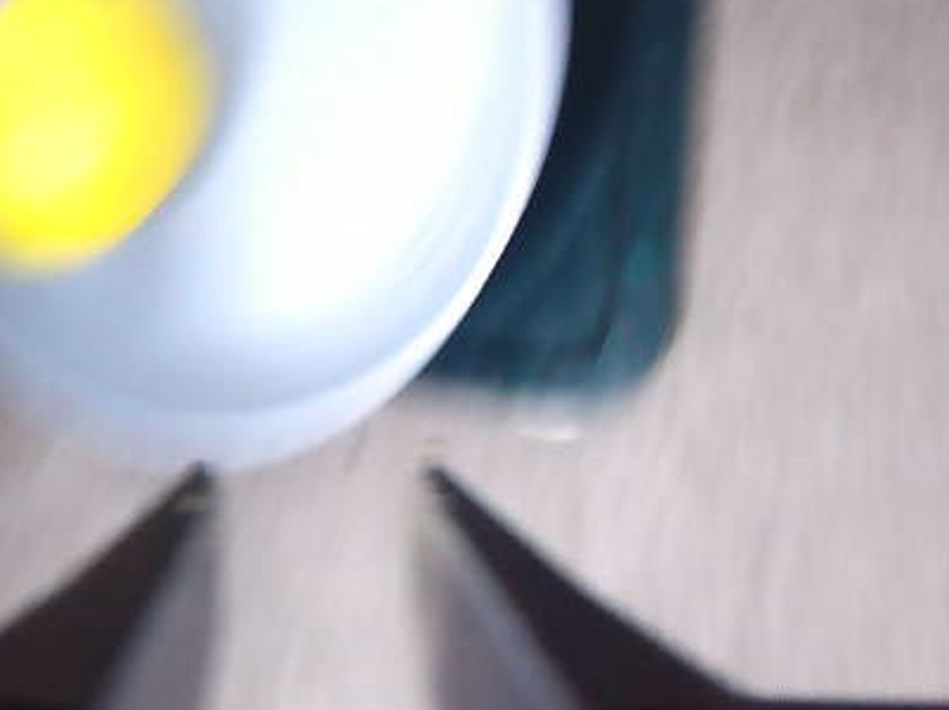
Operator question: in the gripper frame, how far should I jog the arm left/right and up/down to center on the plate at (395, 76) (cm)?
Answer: The sideways and vertical offset from the gripper's axis to the plate at (395, 76) is 1.7 centimeters to the right and 2.9 centimeters up.
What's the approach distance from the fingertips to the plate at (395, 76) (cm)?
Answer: That'd be 13.7 centimeters.
